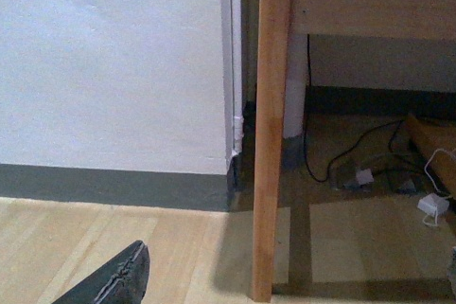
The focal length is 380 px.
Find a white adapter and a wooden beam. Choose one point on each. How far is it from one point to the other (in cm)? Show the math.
White adapter: pixel (431, 204), depth ≈ 98.5 cm
Wooden beam: pixel (270, 185), depth ≈ 56.2 cm
Offset across the image ≈ 43.3 cm
Depth offset = 98.5 - 56.2 = 42.3 cm
Distance = √(offset across the image² + depth offset²) = √(43.3² + 42.3²) = 60.5 cm
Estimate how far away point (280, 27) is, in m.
0.447
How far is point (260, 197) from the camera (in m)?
0.571
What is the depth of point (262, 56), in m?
0.462
